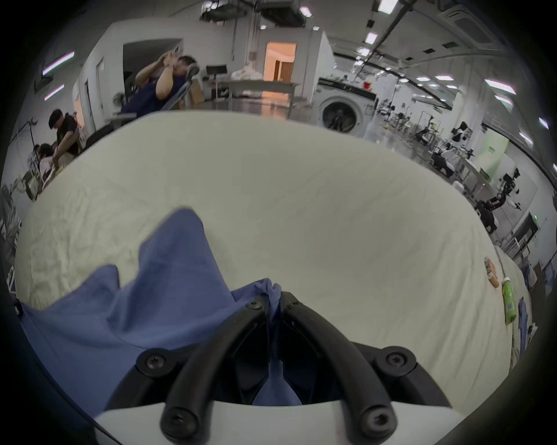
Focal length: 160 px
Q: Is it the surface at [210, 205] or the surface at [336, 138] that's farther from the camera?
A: surface at [336, 138]
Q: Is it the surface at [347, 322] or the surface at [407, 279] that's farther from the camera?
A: surface at [407, 279]
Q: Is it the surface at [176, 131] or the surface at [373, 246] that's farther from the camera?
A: surface at [176, 131]
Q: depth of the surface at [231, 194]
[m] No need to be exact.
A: 0.24
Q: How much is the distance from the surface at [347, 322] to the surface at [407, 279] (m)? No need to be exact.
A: 0.11
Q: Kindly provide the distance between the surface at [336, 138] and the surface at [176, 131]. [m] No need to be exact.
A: 0.56
